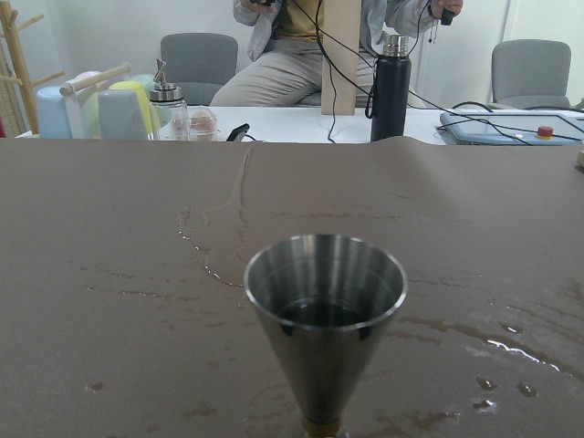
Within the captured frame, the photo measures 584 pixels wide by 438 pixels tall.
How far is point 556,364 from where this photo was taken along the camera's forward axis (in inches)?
9.70

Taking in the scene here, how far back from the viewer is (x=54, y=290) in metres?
0.309

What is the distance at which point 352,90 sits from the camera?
3.813 ft

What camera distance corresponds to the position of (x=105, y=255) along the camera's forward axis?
0.351 m

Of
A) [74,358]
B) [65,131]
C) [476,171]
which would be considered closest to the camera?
[74,358]

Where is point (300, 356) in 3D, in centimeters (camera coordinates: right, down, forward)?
(0.2, 3.7, 11.5)

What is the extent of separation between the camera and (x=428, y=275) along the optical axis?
1.071 ft

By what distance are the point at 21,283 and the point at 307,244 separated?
0.898 ft

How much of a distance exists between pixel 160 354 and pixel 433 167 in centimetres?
40.5

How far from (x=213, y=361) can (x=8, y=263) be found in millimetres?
210

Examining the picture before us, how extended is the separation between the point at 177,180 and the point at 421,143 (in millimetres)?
342

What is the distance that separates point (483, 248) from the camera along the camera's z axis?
36.0cm

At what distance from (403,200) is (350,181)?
72 millimetres

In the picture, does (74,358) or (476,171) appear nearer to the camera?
(74,358)

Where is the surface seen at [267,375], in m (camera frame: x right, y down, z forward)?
(-0.014, 0.087, 0.240)

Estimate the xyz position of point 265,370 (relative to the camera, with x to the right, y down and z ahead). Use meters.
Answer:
(-0.016, 0.086, 0.243)

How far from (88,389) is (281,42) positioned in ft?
4.853

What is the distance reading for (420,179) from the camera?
1.631 ft

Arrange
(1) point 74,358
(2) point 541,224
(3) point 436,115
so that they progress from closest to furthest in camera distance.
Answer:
(1) point 74,358 → (2) point 541,224 → (3) point 436,115

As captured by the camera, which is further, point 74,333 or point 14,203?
point 14,203

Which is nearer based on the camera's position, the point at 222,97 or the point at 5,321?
the point at 5,321

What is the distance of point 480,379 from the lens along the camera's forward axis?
237 millimetres

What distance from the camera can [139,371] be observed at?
0.242 m
